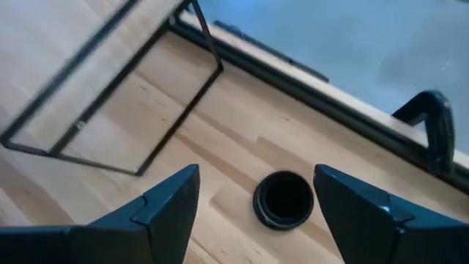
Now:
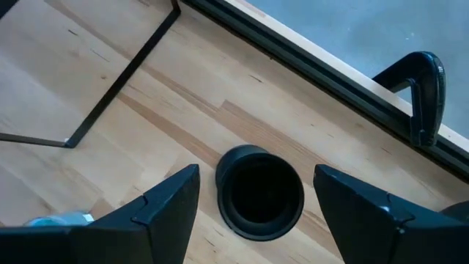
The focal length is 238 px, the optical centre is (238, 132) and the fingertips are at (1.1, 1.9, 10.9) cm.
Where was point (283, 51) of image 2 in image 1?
[305, 95]
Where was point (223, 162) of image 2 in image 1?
[258, 187]
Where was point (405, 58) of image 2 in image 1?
[416, 97]
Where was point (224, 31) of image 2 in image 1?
[258, 81]
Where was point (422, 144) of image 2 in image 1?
[440, 172]
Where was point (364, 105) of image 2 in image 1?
[381, 137]
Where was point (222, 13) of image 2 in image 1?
[256, 68]
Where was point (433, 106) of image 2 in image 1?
[445, 137]
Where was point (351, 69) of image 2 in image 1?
[368, 107]
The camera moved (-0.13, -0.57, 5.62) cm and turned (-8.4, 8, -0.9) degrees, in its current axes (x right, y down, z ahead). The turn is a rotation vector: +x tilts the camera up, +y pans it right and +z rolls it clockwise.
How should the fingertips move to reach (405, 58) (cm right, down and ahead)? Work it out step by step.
In image 1: (416, 97)
Lens distortion: small
Without the rotation = (416, 97) rotated by (8.4, -8, 0.9) degrees = (374, 67)
Parallax in x = 374 − 405 = -31 px
Pixels from centre = 374 − 238 = 136 px
Depth = (focal length × move right − pixels from centre × move ahead) ÷ parallax = (238 × (-0.13) − 136 × 5.62) ÷ (-31) = (-30.94 − 764.32) ÷ (-31) = -795.26 ÷ (-31) = 25.7 cm
Right of the camera ≈ 18.3 cm
Down from the camera ≈ -8.1 cm
Offset = (right, down, depth) − fingertips = (18.3, -8.1, 25.7) − (1.1, 1.9, 10.9) = (17.2, -10.0, 14.8) cm
Between the fingers? no
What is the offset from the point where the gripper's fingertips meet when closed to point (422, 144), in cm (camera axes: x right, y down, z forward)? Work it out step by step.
In image 1: (440, 172)
Lens distortion: small
Without the rotation = (440, 172) rotated by (8.4, -8, 0.9) degrees = (386, 137)
Parallax in x = 386 − 422 = -36 px
Pixels from centre = 386 − 238 = 148 px
Depth = (focal length × move right − pixels from centre × move ahead) ÷ parallax = (238 × (-0.13) − 148 × 5.62) ÷ (-36) = (-30.94 − 831.76) ÷ (-36) = -862.7 ÷ (-36) = 24.0 cm
Right of the camera ≈ 18.8 cm
Down from the camera ≈ 1.3 cm
Offset = (right, down, depth) − fingertips = (18.8, 1.3, 24.0) − (1.1, 1.9, 10.9) = (17.7, -0.6, 13.1) cm
Between the fingers? no
